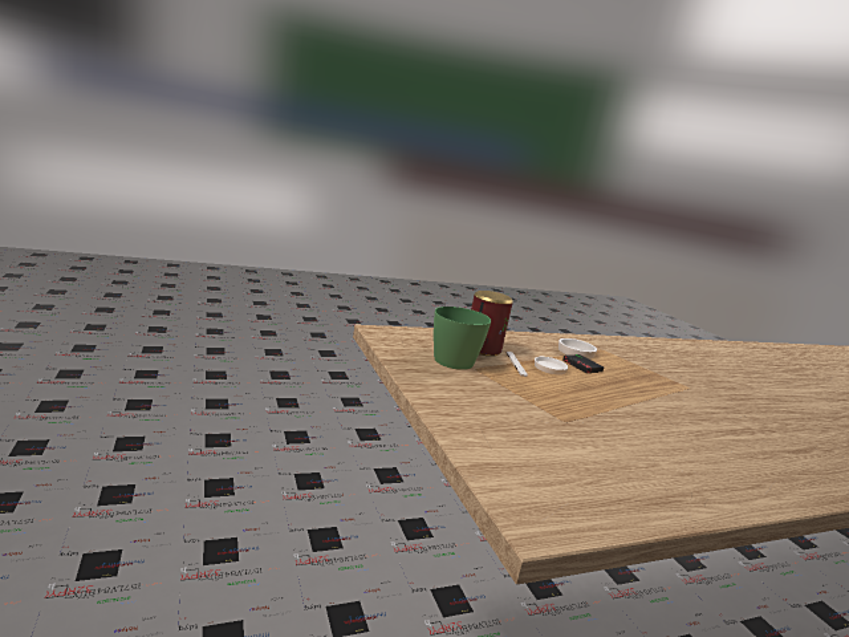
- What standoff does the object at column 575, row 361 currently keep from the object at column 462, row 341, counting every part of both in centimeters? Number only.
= 20.4
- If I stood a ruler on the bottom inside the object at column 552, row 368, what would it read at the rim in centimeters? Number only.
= 0.8
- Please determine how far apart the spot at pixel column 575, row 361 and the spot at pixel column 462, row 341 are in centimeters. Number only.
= 27.0
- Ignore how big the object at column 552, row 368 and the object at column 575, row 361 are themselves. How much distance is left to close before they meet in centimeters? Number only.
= 3.0
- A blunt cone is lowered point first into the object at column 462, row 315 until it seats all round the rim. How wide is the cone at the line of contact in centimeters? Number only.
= 9.6
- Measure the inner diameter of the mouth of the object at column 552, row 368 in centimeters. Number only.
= 5.9
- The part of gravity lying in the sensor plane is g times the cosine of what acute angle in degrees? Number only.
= 17
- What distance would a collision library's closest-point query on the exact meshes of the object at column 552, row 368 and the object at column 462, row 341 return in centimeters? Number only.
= 12.0
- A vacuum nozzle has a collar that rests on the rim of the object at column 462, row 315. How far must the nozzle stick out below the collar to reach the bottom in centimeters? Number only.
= 7.8
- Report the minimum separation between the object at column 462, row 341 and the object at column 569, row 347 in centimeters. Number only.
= 23.5
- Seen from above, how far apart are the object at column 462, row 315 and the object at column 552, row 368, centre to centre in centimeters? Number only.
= 19.1
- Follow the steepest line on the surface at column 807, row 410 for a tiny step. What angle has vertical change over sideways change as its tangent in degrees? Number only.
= 0
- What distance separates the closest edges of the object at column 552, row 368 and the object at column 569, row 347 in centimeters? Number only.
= 7.9
